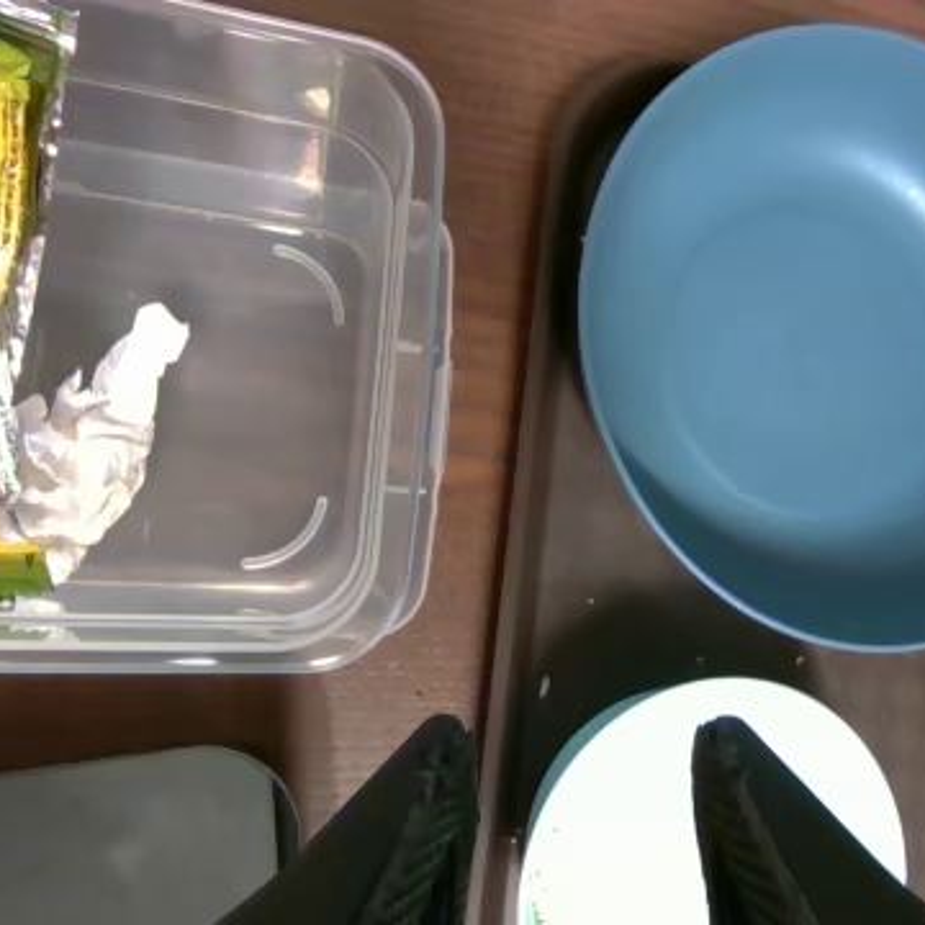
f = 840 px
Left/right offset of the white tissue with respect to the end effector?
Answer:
Left 12.5 centimetres.
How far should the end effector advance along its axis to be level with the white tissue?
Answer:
Approximately 12.2 centimetres.
